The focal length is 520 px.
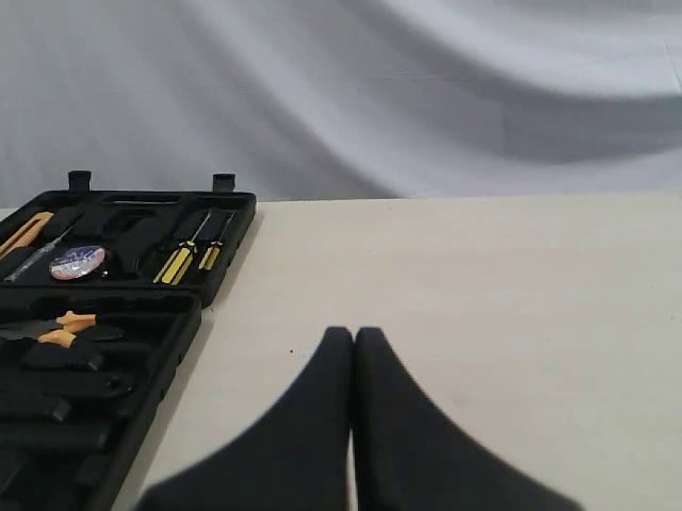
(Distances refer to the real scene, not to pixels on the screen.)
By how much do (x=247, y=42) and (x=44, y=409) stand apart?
663 mm

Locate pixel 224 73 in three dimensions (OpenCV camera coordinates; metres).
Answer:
(-0.193, -0.268, 0.881)

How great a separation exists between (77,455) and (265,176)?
2.241ft

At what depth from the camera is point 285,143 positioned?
93.2cm

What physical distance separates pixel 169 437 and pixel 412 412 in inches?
12.82

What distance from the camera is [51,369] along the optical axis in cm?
38.7

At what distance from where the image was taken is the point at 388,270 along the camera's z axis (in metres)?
0.543

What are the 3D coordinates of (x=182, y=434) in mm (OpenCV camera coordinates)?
(-107, 137, 360)

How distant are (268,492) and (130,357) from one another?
381mm

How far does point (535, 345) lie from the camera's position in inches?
17.12

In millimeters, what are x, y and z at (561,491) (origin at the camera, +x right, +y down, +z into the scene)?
(132, 154, 317)

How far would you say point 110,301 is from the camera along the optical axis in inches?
18.00

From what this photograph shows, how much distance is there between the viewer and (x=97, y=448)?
0.331 meters

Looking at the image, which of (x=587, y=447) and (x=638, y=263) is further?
(x=638, y=263)

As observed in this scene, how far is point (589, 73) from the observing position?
0.824 metres

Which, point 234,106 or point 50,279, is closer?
point 50,279

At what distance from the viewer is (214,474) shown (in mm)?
60

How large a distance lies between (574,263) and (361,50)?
491 mm

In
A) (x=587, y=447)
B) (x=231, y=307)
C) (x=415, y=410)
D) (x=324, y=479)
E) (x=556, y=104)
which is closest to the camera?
(x=324, y=479)

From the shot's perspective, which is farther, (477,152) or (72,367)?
(477,152)

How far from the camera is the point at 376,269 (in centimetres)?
54.5

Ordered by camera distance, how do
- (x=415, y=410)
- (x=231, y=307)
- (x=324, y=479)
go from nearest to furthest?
(x=324, y=479), (x=415, y=410), (x=231, y=307)

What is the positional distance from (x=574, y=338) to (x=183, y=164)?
732 millimetres
